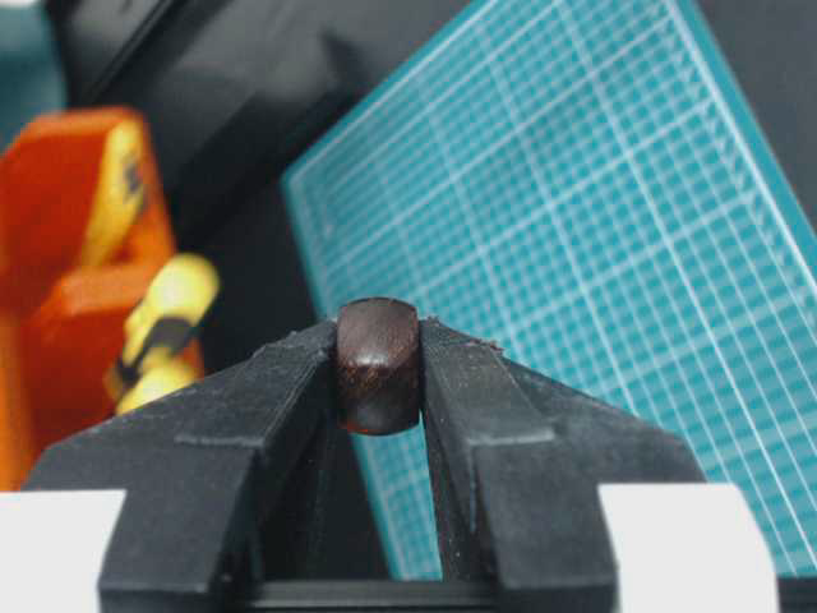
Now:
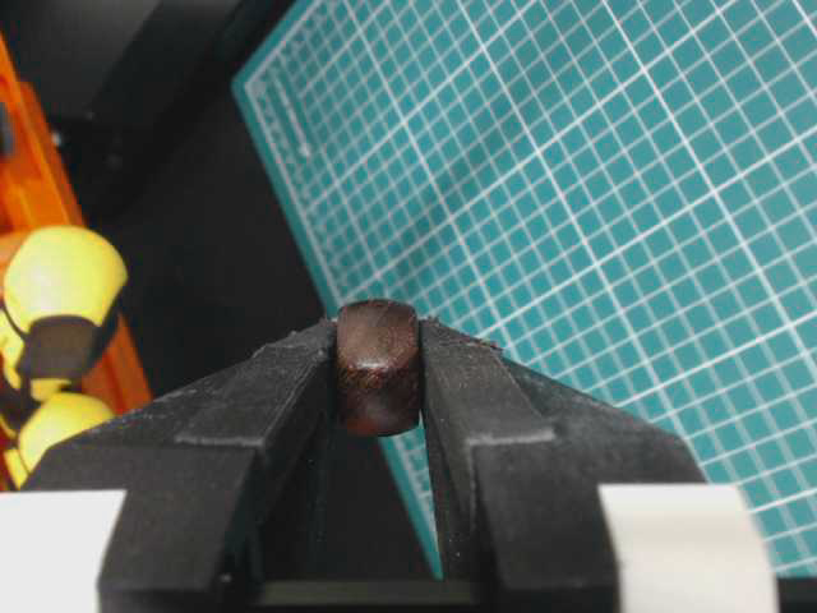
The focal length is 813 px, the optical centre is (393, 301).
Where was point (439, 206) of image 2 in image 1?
[416, 280]
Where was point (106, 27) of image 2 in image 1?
[188, 123]
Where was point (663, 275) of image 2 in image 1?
[554, 340]
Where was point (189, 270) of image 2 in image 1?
[228, 311]
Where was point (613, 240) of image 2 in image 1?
[525, 314]
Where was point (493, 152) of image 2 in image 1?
[455, 247]
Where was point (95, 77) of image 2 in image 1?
[173, 158]
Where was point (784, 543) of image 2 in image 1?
hidden
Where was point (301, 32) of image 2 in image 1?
[334, 148]
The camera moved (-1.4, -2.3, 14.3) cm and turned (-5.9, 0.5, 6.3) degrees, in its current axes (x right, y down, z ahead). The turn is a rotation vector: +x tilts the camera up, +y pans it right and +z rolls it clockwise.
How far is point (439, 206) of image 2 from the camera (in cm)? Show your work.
Match in image 1: (416, 280)
Lens distortion: small
Without the rotation = (416, 280) rotated by (5.9, -0.5, -6.3) degrees = (402, 194)
Shift in x = 402 - 439 = -37 px
Pixels from centre = 402 - 393 = 9 px
Depth = (focal length * move right - pixels from centre * move ahead) / shift = (813 * (-1.4) - 9 * 14.3) / (-37) = (-1138.2 - 128.7) / (-37) = -1266.9 / (-37) = 34.2 cm
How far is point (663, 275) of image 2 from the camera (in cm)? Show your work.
Match in image 1: (554, 340)
Lens distortion: small
Without the rotation = (554, 340) rotated by (5.9, -0.5, -6.3) degrees = (546, 239)
Shift in x = 546 - 663 = -117 px
Pixels from centre = 546 - 393 = 153 px
Depth = (focal length * move right - pixels from centre * move ahead) / shift = (813 * (-1.4) - 153 * 14.3) / (-117) = (-1138.2 - 2187.9) / (-117) = -3326.1 / (-117) = 28.4 cm
